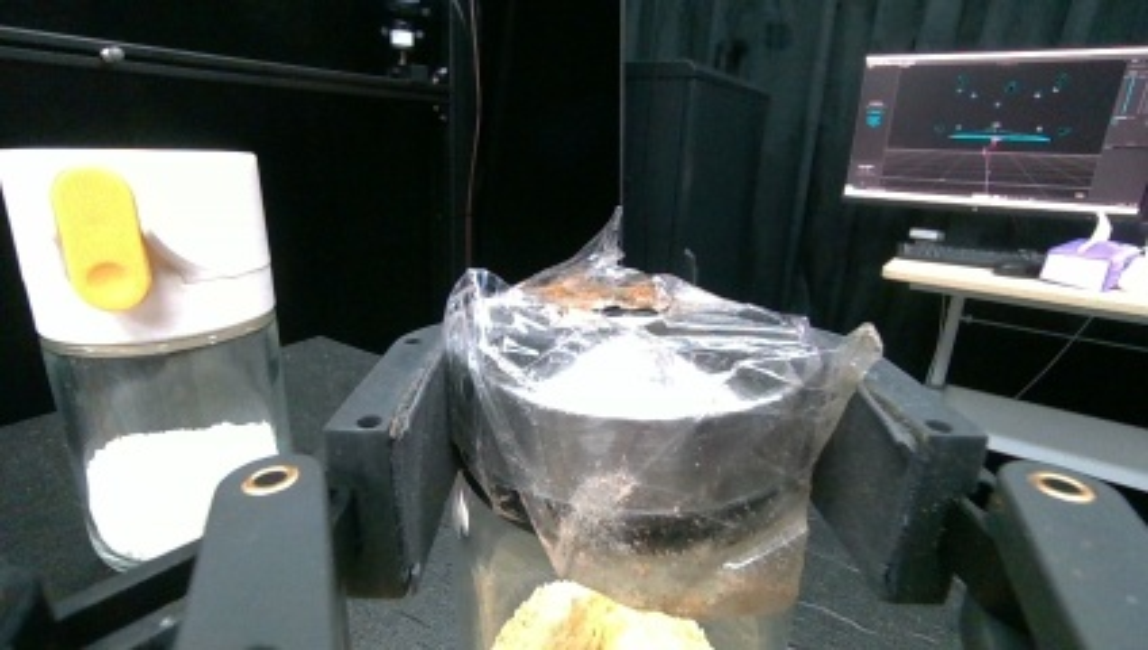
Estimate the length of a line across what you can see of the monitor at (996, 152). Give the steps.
Physical size ≈ 35.6 cm
Endpoints: (996, 52), (996, 209)
Size in the image = 209 − 52 = 157 px
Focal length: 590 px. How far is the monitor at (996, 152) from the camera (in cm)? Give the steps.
Distance from the camera = focal length × physical size ÷ size in the image = 590 × 35.6 ÷ 157 = 133.8 cm
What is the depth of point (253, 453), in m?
0.182
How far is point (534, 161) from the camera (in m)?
1.350
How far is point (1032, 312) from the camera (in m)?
1.449
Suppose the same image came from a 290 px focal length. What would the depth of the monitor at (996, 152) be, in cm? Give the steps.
Distance from the camera = focal length × physical size ÷ size in the image = 290 × 35.6 ÷ 157 = 65.8 cm
